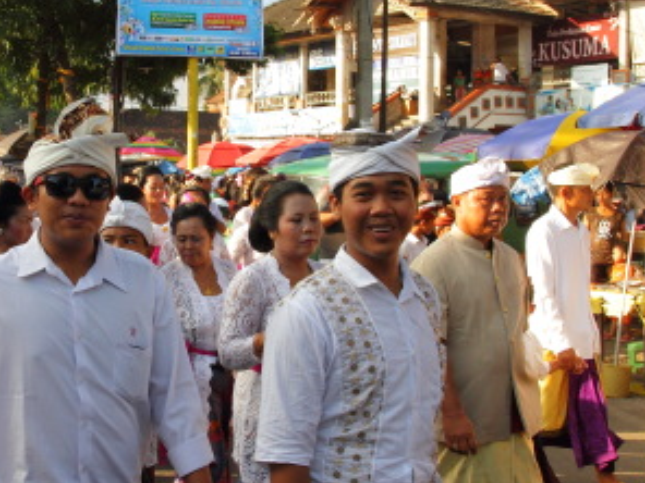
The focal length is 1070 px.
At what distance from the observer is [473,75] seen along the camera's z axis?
26956mm

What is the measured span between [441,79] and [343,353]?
2472 centimetres

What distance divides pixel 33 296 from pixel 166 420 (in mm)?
545

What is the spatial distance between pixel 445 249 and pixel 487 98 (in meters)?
22.2

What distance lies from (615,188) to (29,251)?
28.7 ft

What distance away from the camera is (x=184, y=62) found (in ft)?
73.0

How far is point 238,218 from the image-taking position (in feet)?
31.6

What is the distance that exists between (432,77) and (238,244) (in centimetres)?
1939

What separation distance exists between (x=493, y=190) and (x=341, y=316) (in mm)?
1655

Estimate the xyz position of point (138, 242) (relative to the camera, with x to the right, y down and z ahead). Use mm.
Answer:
(-929, 6, 5323)

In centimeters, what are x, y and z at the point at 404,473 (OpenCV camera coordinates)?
(21, 61, 285)

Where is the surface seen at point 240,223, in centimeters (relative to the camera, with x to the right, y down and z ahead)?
(-70, -16, 911)

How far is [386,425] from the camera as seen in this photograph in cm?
285

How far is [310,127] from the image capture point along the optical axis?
28865 mm

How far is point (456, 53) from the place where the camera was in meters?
29.0

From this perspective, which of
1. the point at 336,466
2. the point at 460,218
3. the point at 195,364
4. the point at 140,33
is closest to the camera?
the point at 336,466

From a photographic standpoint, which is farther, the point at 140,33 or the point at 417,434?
the point at 140,33

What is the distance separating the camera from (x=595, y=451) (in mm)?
6110

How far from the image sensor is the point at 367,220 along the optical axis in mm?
2996

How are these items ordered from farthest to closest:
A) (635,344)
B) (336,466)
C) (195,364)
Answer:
(635,344) → (195,364) → (336,466)

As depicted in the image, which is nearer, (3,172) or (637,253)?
(3,172)

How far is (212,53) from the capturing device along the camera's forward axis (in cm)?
1906
